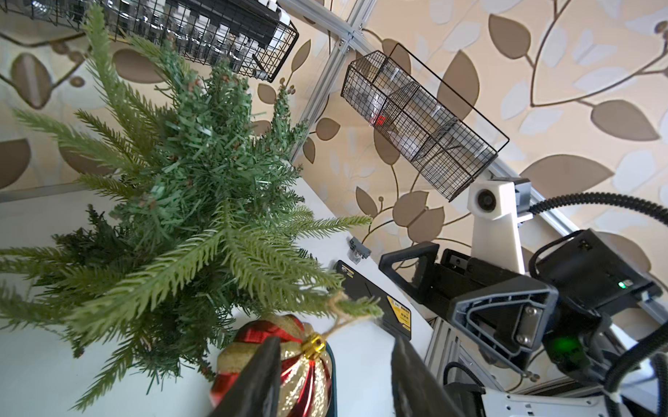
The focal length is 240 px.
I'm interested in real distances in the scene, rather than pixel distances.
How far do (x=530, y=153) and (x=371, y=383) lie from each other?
587 millimetres

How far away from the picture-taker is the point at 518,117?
542 millimetres

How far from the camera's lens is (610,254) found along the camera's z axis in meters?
0.223

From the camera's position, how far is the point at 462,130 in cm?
57.8

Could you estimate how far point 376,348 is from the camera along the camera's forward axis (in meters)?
0.561

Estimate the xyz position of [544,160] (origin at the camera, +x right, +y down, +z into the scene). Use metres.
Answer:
(0.468, -0.100, 0.535)

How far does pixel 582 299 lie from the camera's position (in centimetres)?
23.3

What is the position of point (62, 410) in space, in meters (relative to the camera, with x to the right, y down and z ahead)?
(-0.316, 0.220, 0.284)

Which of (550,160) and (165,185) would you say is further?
(550,160)

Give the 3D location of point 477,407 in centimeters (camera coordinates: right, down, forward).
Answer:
(25.1, 32.6, 41.8)

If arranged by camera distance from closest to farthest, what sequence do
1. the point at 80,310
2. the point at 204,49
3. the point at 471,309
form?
the point at 80,310, the point at 471,309, the point at 204,49

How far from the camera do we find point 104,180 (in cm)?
25.2

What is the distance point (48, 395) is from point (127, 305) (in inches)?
14.19

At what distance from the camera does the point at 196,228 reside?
16.7 centimetres

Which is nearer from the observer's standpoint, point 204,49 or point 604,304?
point 604,304

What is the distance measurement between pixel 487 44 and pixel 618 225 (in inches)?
17.81

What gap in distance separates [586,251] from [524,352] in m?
0.132

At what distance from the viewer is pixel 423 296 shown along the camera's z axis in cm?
28.0

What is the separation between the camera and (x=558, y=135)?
20.18 inches

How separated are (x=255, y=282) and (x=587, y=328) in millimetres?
320

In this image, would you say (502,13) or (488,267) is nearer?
(488,267)

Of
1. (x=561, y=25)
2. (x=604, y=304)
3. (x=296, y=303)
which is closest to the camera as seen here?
(x=296, y=303)
